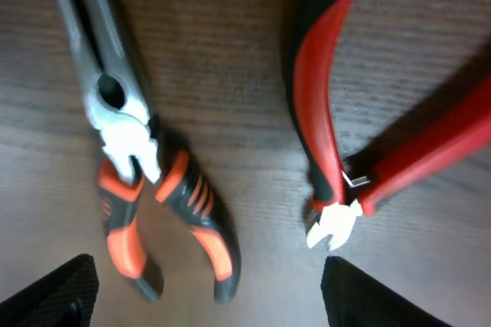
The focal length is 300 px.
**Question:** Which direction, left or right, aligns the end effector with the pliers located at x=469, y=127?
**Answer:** Right!

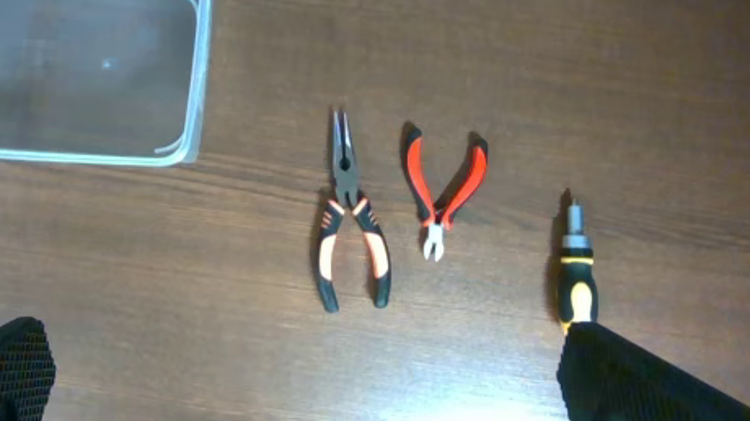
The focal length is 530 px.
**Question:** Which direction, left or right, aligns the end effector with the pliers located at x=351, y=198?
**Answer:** Right!

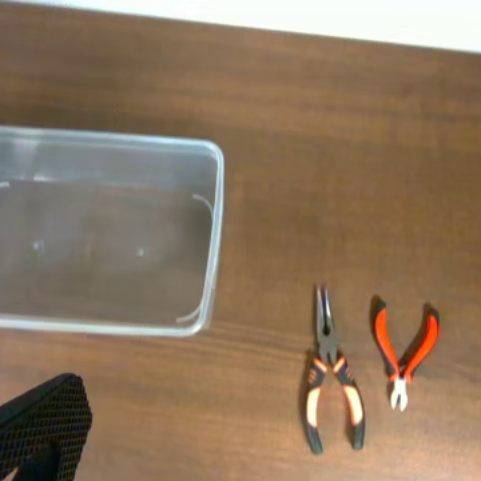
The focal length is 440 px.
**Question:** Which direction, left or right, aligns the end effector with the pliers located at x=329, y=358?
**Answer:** Right!

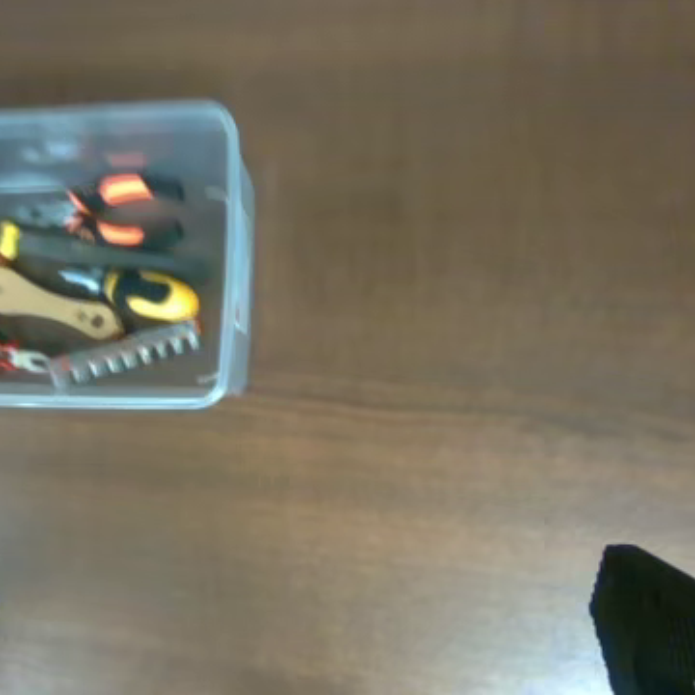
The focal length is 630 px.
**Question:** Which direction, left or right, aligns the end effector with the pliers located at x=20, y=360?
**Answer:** Left!

